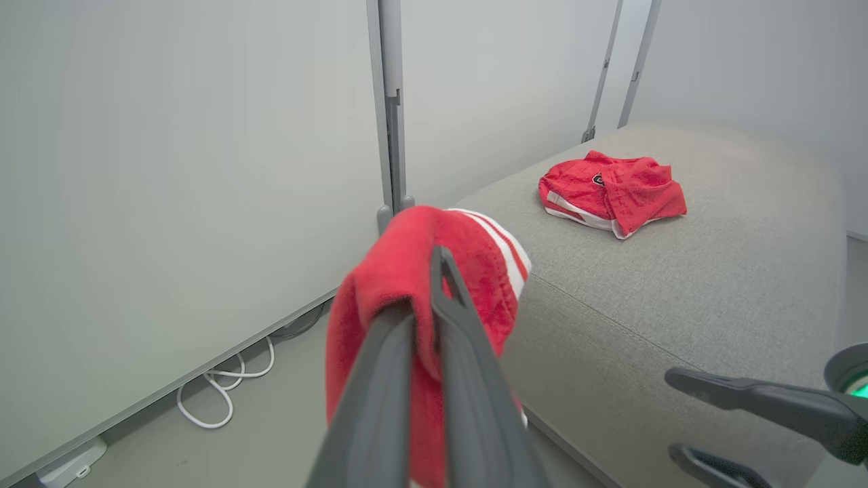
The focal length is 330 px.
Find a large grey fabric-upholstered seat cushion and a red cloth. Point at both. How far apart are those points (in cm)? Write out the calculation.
Large grey fabric-upholstered seat cushion: at (709, 295), depth ~ 37.4 cm
Red cloth: at (613, 194), depth ~ 45.6 cm
Gap in the image plane ~ 14.5 cm
Depth gap = 45.6 - 37.4 = 8.2 cm
Straight-line distance = sqrt(gap in the image plane**2 + depth gap**2) = sqrt(14.5**2 + 8.2**2) = 16.7 cm
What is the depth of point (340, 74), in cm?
60.7
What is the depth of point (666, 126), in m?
0.963
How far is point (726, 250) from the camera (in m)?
0.437
